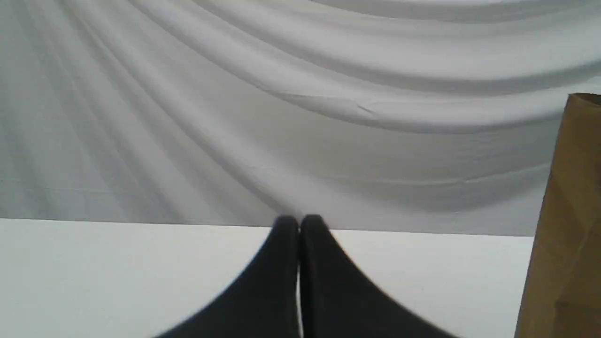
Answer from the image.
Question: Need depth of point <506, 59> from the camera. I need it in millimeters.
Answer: 1087mm

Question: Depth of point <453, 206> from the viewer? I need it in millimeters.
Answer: 1212mm

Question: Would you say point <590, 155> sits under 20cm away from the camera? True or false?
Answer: false

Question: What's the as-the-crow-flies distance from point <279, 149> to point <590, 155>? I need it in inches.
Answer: 35.1in

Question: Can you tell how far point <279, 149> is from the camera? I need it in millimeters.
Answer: 1177mm

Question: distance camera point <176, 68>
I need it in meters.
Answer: 1.116m

